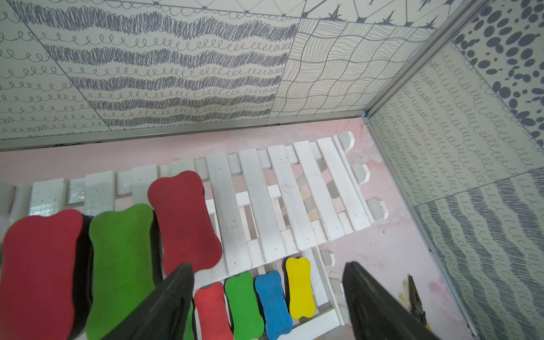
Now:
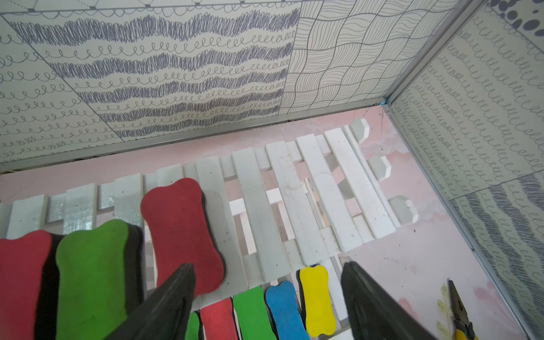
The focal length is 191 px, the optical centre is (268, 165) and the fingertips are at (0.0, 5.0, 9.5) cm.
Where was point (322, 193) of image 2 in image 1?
[314, 191]
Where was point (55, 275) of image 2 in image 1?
[87, 249]
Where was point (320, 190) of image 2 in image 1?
[311, 189]
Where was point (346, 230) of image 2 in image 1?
[332, 223]
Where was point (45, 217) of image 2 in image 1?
[65, 199]
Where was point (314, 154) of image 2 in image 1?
[308, 158]
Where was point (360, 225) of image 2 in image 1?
[343, 220]
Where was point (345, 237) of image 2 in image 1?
[331, 229]
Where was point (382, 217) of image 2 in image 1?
[361, 214]
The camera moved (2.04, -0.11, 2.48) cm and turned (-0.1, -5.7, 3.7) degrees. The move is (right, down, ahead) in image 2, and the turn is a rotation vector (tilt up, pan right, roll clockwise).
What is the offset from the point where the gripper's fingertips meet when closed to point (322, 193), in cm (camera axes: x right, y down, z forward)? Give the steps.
Match in image 1: (314, 191)
Lens distortion: small
Without the rotation = (314, 191) rotated by (0.1, 5.7, -3.7) degrees = (336, 188)
Disparity in x = 336 − 322 = 14 px
Pixels from centre = 336 − 268 = 68 px
Depth = (focal length × move right − pixels from centre × move ahead) / disparity = (191 × 2.04 − 68 × 2.48) / 14 = (389.64 − 168.64) / 14 = 221 / 14 = 15.8 cm
Right of the camera ≈ 4.5 cm
Down from the camera ≈ 2.1 cm
From the fingertips = (right, down, depth) − fingertips = (4.5, 2.1, 15.8) − (0.0, 5.0, 9.5) = (4.5, -2.9, 6.3) cm
If I closed now, would that point be between the fingertips? no
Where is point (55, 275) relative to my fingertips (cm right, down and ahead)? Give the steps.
Match in image 1: (87, 249)
Lens distortion: small
Without the rotation = (87, 249) rotated by (0.1, 5.7, -3.7) degrees = (125, 252)
Disparity in x = 125 − 55 = 70 px
Pixels from centre = 125 − 268 = -143 px
Depth = (focal length × move right − pixels from centre × move ahead) / disparity = (191 × 2.04 − (-143) × 2.48) / 70 = (389.64 − (-354.64)) / 70 = 744.28 / 70 = 10.6 cm
Right of the camera ≈ -11.8 cm
Down from the camera ≈ 5.8 cm
From the fingertips = (right, down, depth) − fingertips = (-11.8, 5.8, 10.6) − (0.0, 5.0, 9.5) = (-11.8, 0.8, 1.1) cm
If I closed now, would that point be between the fingertips? no
